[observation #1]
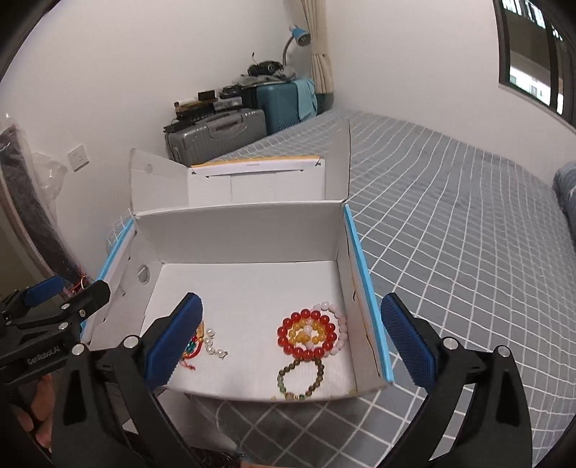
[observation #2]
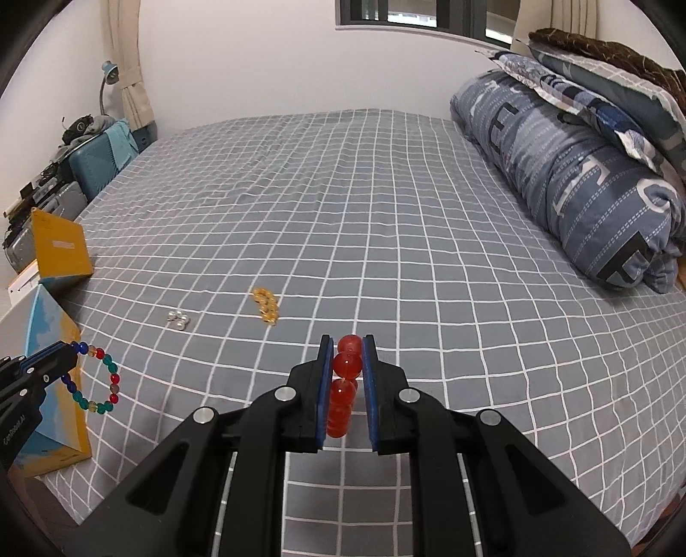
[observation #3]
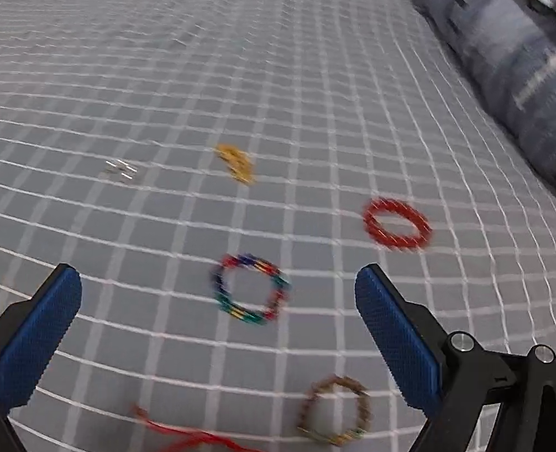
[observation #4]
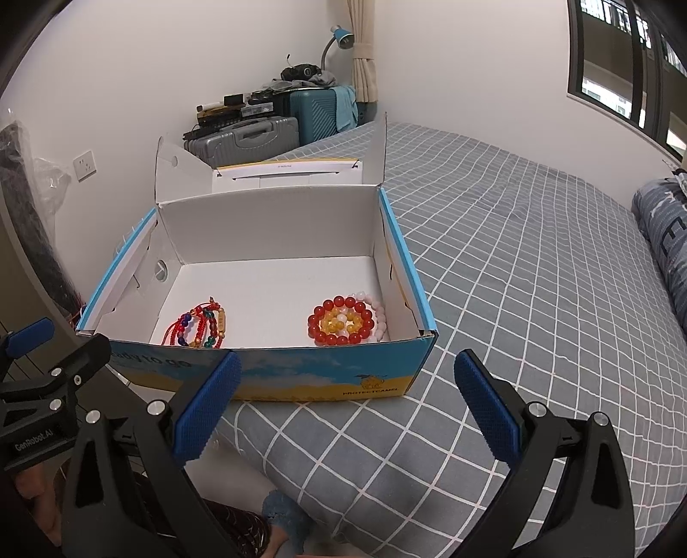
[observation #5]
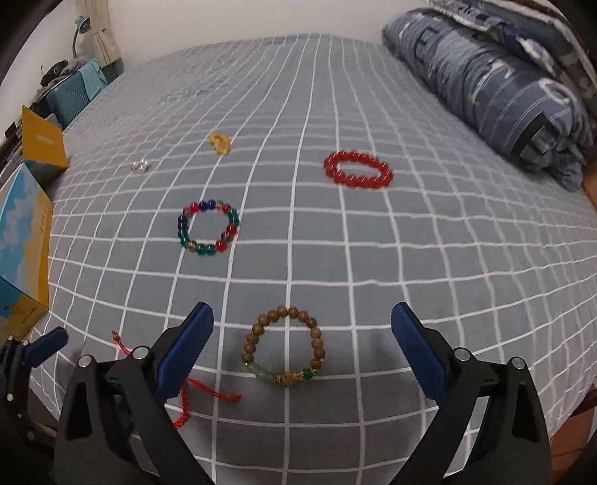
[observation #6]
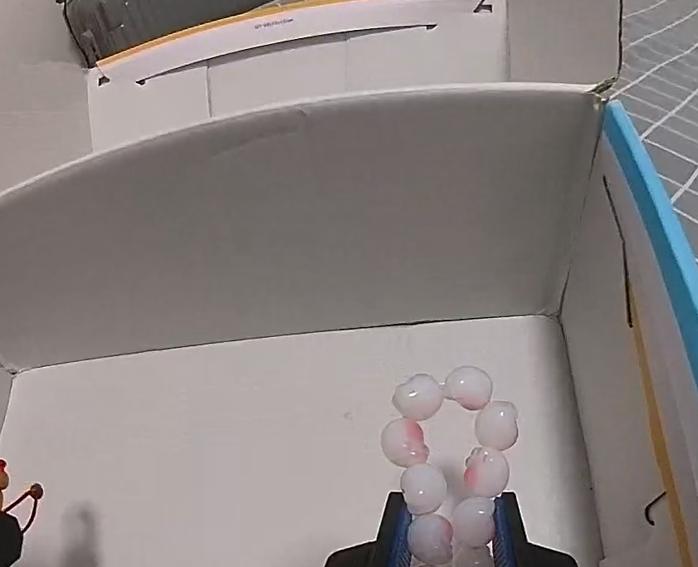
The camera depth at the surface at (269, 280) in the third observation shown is thirty centimetres.
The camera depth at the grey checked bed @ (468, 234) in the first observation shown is forty-two centimetres.
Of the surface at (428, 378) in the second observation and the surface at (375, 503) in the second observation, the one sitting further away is the surface at (428, 378) in the second observation.
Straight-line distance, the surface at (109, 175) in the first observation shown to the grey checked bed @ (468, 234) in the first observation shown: one hundred thirty-one centimetres.
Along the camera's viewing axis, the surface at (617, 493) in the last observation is fourteen centimetres out.
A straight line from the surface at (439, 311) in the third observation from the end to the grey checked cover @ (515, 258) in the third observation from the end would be twenty-five centimetres long.
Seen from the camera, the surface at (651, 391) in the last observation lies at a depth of eleven centimetres.
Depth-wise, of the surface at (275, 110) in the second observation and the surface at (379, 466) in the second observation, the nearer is the surface at (379, 466) in the second observation.
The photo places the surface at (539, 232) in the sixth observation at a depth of eighteen centimetres.
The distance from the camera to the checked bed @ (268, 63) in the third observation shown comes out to fifty-four centimetres.
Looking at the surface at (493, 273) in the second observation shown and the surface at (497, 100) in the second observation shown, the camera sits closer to the surface at (493, 273) in the second observation shown.
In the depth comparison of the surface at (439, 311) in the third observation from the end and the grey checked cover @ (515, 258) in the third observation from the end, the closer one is the surface at (439, 311) in the third observation from the end.
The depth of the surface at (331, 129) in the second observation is eighty centimetres.
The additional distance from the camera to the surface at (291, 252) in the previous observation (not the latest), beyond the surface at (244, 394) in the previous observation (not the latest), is six centimetres.
